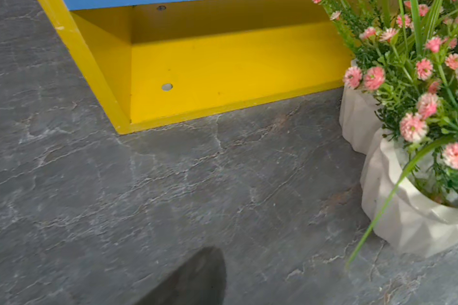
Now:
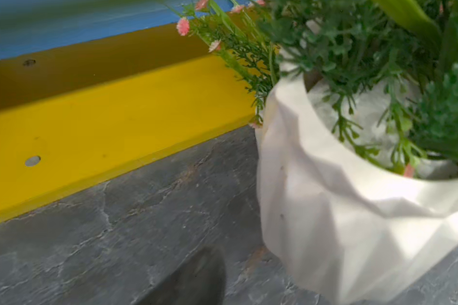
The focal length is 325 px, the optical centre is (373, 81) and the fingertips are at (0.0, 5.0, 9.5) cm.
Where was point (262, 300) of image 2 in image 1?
[338, 234]
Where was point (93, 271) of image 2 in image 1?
[209, 181]
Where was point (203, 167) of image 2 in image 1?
[293, 118]
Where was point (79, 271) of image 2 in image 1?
[199, 179]
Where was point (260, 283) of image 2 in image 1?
[337, 220]
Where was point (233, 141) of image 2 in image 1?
[317, 102]
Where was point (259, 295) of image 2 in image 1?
[335, 229]
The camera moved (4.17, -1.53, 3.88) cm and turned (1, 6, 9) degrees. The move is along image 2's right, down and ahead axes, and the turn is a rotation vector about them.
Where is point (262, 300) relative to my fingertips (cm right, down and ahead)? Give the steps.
Same point in image 1: (338, 234)
Lens distortion: small
Corrected for the turn = (338, 234) rotated by (-1, -6, -9) degrees = (328, 249)
Parallax in x = 328 − 262 = 66 px
Pixels from centre = 328 − 373 = -45 px
Depth = (focal length × move right − pixels from centre × move ahead) / parallax = (325 × 4.17 − (-45) × 3.88) / 66 = (1355.25 − (-174.6)) / 66 = 1529.85 / 66 = 23.2 cm
Right of the camera ≈ -8.0 cm
Down from the camera ≈ 14.6 cm
Offset = (right, down, depth) − fingertips = (-8.0, 14.6, 23.2) − (0.0, 5.0, 9.5) = (-8.0, 9.6, 13.7) cm
Would closing now pinch that exact spot? no
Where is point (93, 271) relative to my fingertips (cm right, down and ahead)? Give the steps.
Same point in image 1: (209, 181)
Lens distortion: small
Corrected for the turn = (209, 181) rotated by (-1, -6, -9) degrees = (182, 222)
Parallax in x = 182 − 93 = 89 px
Pixels from centre = 182 − 373 = -191 px
Depth = (focal length × move right − pixels from centre × move ahead) / parallax = (325 × 4.17 − (-191) × 3.88) / 89 = (1355.25 − (-741.08)) / 89 = 2096.33 / 89 = 23.6 cm
Right of the camera ≈ -20.5 cm
Down from the camera ≈ 12.9 cm
Offset = (right, down, depth) − fingertips = (-20.5, 12.9, 23.6) − (0.0, 5.0, 9.5) = (-20.5, 7.9, 14.1) cm
Would closing now pinch that exact spot? no
